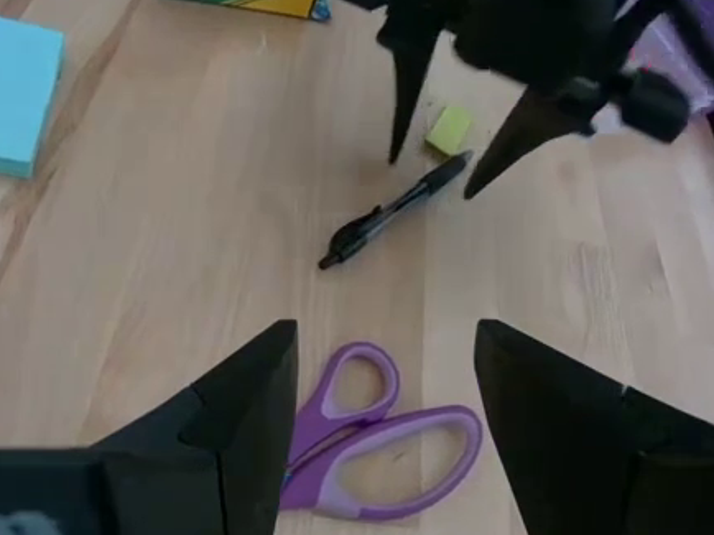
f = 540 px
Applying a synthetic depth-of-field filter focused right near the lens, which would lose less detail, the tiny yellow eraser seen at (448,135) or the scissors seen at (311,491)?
the scissors
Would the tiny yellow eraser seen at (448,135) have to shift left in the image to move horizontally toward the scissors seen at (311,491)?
yes
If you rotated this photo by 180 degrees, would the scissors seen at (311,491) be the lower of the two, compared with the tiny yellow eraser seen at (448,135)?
no
